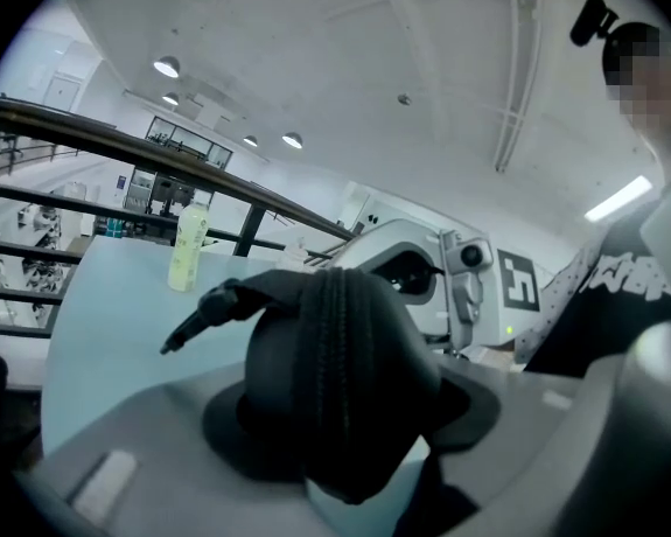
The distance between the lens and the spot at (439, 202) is 2.95m.
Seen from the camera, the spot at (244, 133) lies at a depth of 4.97m.
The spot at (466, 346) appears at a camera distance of 0.12m.
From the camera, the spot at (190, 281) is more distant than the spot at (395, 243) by 0.22m.
